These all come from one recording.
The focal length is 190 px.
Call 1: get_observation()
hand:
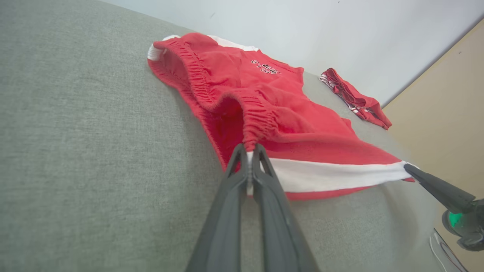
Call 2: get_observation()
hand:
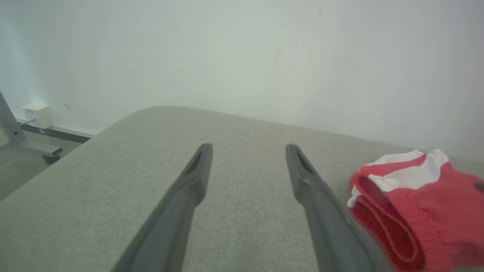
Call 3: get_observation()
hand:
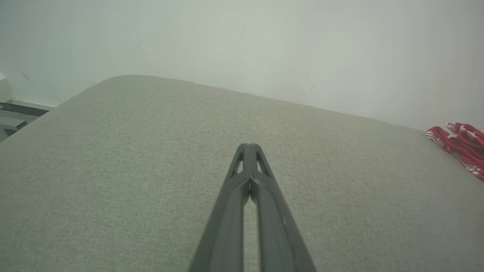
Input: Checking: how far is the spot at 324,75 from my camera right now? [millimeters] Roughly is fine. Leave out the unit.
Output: 628
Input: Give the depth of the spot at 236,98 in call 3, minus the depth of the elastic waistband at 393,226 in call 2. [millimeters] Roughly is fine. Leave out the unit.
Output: 245
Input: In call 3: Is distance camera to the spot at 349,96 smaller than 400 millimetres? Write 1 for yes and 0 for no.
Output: 0
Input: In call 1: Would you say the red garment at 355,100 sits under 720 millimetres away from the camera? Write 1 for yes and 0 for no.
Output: 1
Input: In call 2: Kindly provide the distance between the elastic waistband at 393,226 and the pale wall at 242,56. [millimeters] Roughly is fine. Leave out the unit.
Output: 517
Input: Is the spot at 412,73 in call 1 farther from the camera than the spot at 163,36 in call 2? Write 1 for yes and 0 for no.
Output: 1
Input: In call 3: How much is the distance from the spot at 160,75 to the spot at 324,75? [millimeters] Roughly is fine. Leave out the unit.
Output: 570
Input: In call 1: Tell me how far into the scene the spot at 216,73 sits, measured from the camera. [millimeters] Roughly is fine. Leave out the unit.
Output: 203
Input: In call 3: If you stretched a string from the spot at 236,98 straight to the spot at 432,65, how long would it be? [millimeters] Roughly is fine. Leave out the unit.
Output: 709
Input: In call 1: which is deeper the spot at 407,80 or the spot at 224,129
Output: spot at 407,80
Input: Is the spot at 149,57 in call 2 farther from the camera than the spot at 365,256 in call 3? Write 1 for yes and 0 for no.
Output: 1
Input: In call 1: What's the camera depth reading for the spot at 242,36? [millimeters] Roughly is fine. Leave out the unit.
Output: 588
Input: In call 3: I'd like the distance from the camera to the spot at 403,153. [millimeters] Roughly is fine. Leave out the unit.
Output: 373
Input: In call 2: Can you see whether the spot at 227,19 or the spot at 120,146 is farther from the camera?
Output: spot at 227,19
